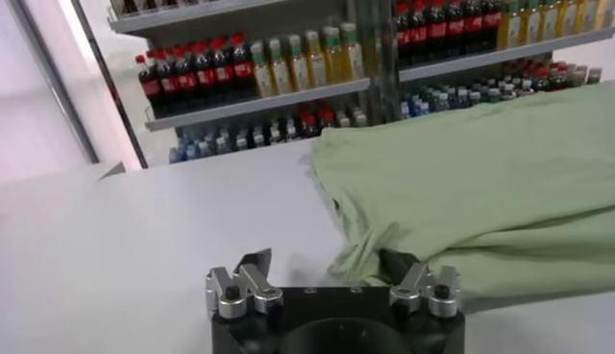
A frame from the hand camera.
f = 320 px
Along the camera's viewing axis, the shirt at pixel (479, 182) is 30.3 centimeters out.
The distance from the camera to the spot at pixel (43, 27) is 165.7 centimeters.
Of the two, the spot at pixel (214, 62) and the spot at pixel (268, 178), the farther is the spot at pixel (214, 62).
In this photo, of the spot at pixel (550, 149) and the spot at pixel (525, 194), the more distant one is the spot at pixel (550, 149).
The camera sees the spot at pixel (307, 33) at a depth of 118.7 centimeters.
The segment joining the spot at pixel (307, 33) and the spot at pixel (43, 27) has a length of 149.2 centimeters.
The spot at pixel (354, 87) appears at a camera distance of 121.9 centimeters.
Taking depth into account, the spot at pixel (214, 62) and the shirt at pixel (479, 182) are 110.5 centimeters apart.
